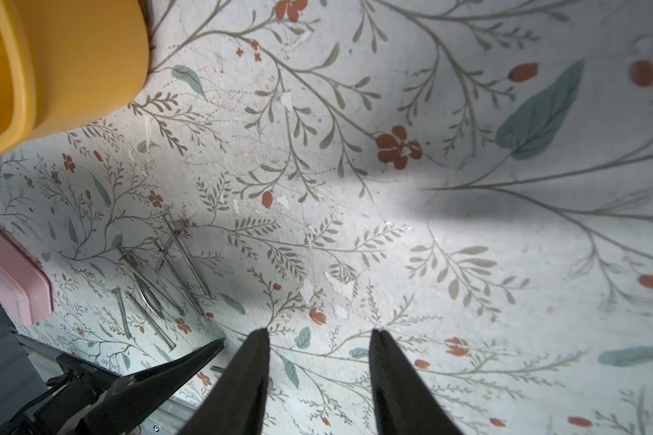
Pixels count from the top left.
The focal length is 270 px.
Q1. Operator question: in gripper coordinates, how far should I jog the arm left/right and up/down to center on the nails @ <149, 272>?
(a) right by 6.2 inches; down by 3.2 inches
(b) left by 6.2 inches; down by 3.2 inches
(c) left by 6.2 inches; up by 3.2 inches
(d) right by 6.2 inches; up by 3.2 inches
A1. b

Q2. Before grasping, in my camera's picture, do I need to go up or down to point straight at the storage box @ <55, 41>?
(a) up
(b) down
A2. a

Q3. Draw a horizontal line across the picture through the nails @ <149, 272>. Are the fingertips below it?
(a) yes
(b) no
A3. a

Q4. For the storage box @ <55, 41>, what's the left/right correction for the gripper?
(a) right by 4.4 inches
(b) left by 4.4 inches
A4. b

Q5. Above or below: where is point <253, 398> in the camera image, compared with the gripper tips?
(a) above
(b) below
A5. b

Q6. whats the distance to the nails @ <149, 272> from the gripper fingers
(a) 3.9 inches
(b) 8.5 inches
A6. b

